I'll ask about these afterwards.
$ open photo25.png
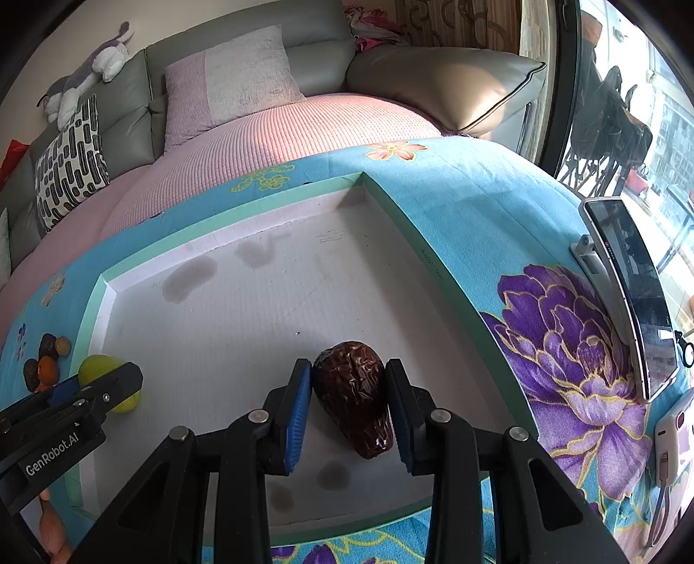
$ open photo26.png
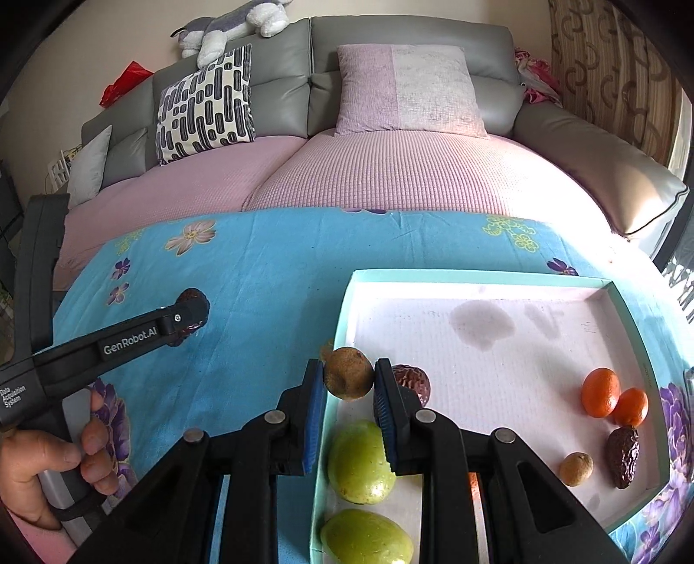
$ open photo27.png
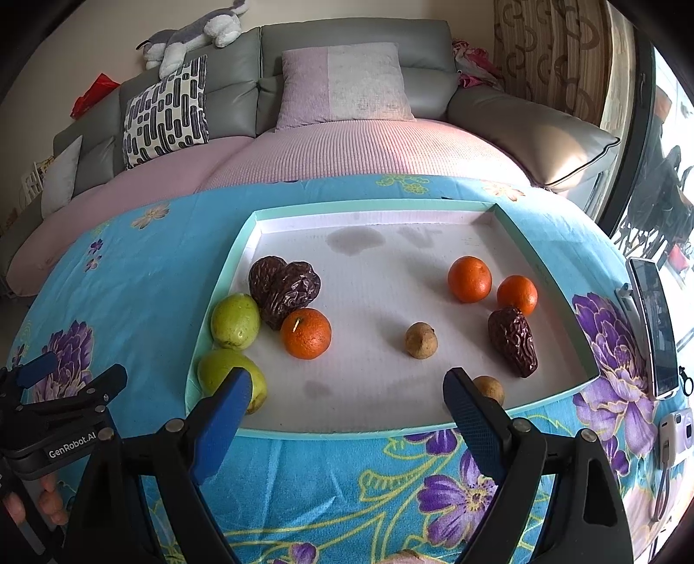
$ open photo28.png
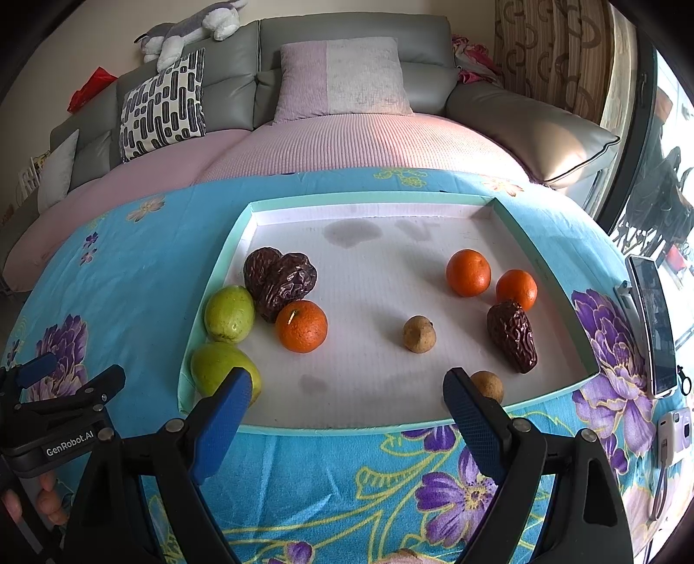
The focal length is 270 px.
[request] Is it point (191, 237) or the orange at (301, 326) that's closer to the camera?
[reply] The orange at (301, 326).
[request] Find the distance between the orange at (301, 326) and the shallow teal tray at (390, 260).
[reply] 11.6 cm.
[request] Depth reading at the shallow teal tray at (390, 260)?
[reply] 24.2 cm.
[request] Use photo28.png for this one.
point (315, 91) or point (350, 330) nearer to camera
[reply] Point (350, 330).
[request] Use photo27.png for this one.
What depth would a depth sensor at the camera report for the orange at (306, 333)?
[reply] 17.0 cm.
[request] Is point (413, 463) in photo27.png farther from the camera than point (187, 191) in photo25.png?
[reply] No.
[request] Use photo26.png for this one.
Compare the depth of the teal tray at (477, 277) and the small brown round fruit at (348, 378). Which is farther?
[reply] The teal tray.
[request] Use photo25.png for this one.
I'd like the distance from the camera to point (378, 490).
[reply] 10.4 cm.
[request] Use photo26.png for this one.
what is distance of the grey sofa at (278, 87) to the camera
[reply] 68.6 cm.
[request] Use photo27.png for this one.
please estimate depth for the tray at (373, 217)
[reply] 28.9 cm.
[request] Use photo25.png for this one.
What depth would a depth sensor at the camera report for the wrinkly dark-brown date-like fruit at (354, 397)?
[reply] 10.7 cm.
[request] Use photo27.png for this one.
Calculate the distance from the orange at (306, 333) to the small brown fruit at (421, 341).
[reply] 7.6 cm.
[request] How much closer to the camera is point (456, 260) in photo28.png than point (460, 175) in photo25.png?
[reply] 5.6 cm.
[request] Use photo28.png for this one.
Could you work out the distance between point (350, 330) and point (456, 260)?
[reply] 10.1 cm.
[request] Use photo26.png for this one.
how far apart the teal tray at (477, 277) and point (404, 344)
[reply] 8.8 cm.
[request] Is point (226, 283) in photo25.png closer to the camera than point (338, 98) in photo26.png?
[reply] Yes.
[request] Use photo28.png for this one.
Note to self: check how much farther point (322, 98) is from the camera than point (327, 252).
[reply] 34.4 cm.
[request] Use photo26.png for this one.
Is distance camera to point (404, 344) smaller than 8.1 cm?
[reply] No.
